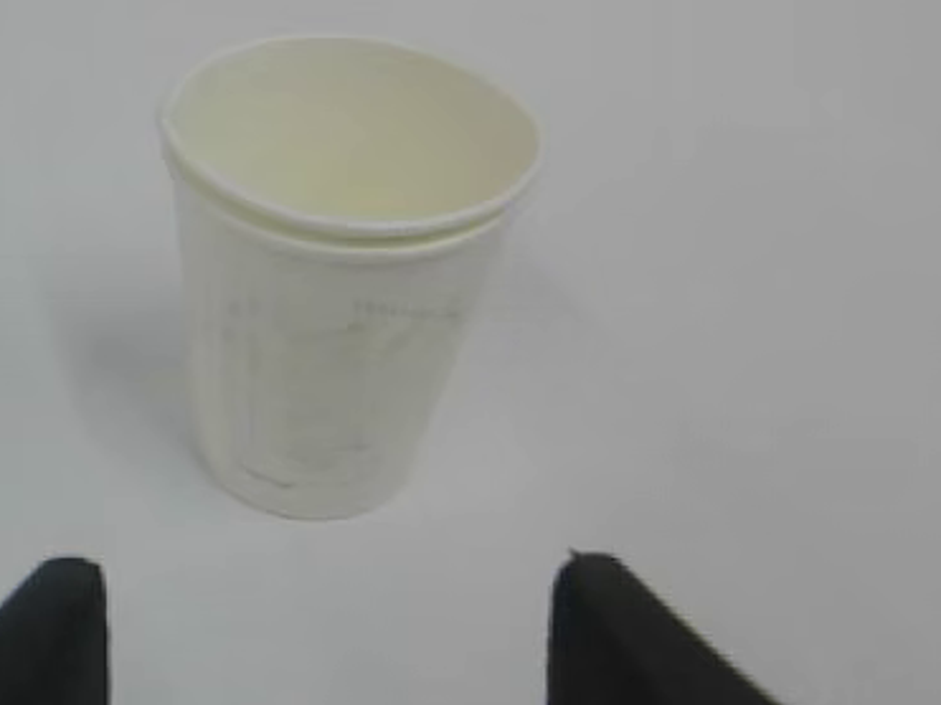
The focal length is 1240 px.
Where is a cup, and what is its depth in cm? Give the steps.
Pixel: (348, 171)
Edge pixels: (212, 471), (388, 44)
Size in pixels = sqrt((388 - 212)^2 + (471 - 44)^2) = 462 px
True size ≈ 10.0 cm
Depth = focal length * true size / size in pixels = 1240 * 10.0 / 462 = 26.8 cm
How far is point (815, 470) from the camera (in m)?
0.307
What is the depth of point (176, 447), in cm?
29.1
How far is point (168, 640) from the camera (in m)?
0.250
